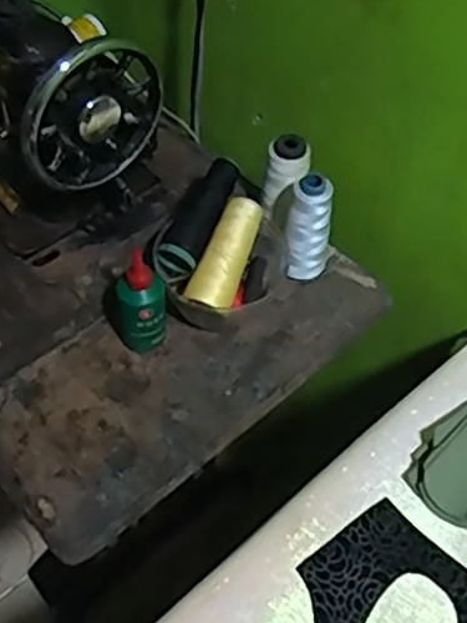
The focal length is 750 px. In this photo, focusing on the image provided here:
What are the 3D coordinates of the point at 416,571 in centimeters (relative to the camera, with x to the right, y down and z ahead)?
(13.3, 18.9, 56.6)

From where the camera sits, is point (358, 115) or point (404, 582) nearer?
point (404, 582)

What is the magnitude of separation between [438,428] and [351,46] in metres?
0.343

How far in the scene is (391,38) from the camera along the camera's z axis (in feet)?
2.074

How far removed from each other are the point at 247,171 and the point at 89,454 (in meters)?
0.386

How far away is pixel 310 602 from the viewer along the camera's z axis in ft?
1.798

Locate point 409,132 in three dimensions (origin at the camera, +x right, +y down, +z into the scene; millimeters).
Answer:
(156, -159, 666)

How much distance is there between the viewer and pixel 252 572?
21.88 inches

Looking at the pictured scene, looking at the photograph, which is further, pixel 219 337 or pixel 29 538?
pixel 29 538

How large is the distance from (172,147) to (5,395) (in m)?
0.321

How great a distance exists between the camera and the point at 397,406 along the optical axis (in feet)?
2.112

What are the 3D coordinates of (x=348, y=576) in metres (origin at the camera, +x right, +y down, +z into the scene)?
(0.082, 0.192, 0.560)

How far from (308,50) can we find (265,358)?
29.7cm

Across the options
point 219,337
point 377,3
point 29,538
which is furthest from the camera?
point 29,538

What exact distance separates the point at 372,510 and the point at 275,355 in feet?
0.539

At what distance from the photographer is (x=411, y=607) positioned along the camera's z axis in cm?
55.2

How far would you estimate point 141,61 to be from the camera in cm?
60.4

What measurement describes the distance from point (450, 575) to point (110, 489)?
0.864 feet

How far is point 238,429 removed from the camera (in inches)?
25.45

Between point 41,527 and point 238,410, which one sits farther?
point 238,410

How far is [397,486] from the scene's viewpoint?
1.943 feet

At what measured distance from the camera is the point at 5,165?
2.478ft

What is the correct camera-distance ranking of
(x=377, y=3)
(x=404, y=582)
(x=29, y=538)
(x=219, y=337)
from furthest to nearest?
1. (x=29, y=538)
2. (x=219, y=337)
3. (x=377, y=3)
4. (x=404, y=582)
